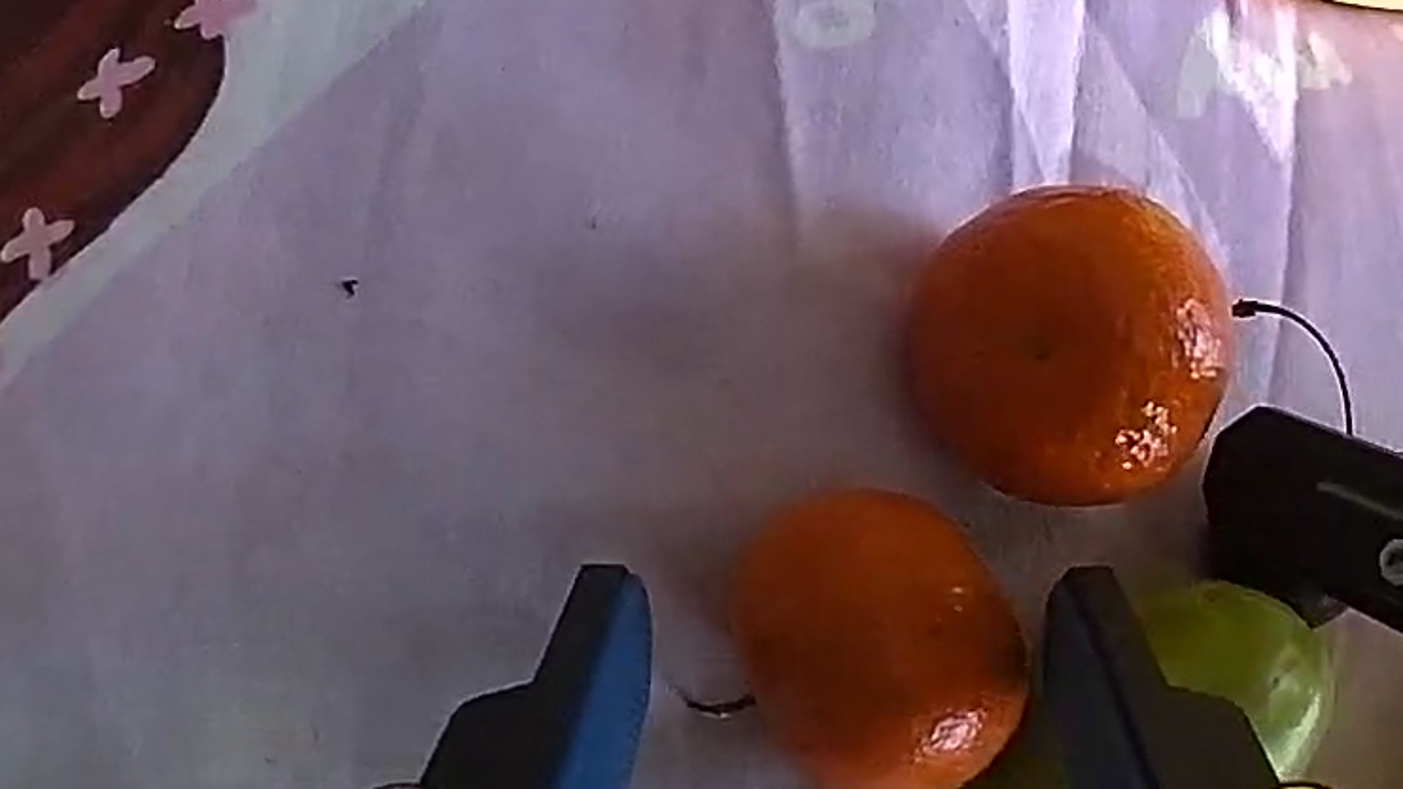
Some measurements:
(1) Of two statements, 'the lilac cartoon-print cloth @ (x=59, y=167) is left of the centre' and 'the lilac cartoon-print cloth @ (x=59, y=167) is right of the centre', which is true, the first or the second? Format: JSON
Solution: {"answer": "the first"}
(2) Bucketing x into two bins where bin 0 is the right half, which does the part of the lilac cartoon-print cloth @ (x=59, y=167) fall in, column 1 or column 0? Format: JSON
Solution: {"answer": "column 1"}
